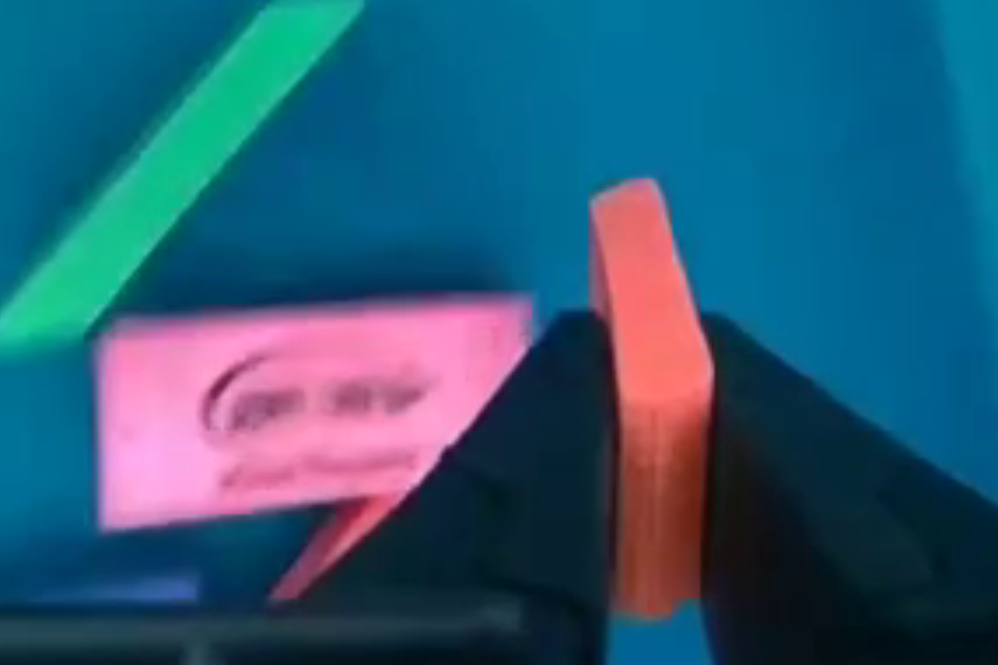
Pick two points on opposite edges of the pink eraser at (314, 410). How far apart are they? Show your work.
Physical span ≈ 2.2 cm
Edges: (307, 311), (321, 503)
Span in pixels = √((321 − 307)² + (503 − 311)²) = 193 px
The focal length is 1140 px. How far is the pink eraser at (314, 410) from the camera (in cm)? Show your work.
Depth = focal length × physical span / span in pixels = 1140 × 2.2 / 193 = 13.0 cm
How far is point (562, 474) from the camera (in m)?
0.072
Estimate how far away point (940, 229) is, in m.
0.165
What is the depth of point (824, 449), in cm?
7.6
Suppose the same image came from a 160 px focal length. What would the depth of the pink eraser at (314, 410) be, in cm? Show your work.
Depth = focal length × physical span / span in pixels = 160 × 2.2 / 193 = 1.8 cm
